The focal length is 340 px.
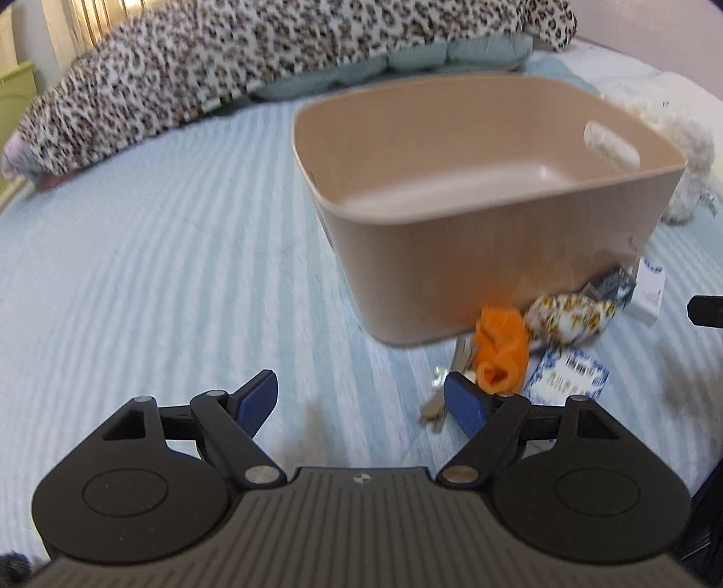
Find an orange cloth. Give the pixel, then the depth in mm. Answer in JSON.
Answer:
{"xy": [499, 355], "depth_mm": 176}

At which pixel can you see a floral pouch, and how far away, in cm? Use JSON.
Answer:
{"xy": [570, 319], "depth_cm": 17.5}

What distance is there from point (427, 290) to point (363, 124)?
0.190m

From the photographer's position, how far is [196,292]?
0.270 meters

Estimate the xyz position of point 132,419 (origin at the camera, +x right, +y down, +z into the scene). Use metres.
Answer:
(-0.066, 0.036, 0.076)

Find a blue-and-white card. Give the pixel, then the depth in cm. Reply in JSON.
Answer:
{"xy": [567, 376], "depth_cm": 16.9}

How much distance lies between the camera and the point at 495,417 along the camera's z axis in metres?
0.083

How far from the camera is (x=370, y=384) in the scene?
20.5 centimetres

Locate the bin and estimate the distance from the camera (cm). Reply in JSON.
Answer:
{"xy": [452, 267], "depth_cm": 16.2}

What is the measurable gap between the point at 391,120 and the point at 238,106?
0.492 m

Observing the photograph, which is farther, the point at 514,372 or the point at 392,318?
the point at 392,318

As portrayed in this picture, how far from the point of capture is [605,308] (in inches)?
6.97

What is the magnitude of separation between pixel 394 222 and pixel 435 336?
0.341ft

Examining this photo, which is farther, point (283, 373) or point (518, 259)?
point (283, 373)

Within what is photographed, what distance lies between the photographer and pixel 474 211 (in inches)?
5.29

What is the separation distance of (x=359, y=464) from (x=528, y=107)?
372 millimetres

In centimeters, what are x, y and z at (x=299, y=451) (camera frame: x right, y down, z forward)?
(-3.7, 9.2, 18.1)

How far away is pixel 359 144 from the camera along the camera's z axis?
0.295 m

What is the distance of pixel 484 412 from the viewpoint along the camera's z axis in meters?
0.097

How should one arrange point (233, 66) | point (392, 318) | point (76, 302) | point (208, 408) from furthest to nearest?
point (233, 66) → point (76, 302) → point (392, 318) → point (208, 408)

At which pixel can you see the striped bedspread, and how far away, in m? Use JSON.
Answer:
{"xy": [158, 272], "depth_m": 0.294}

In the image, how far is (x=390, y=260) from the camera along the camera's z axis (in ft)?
0.510
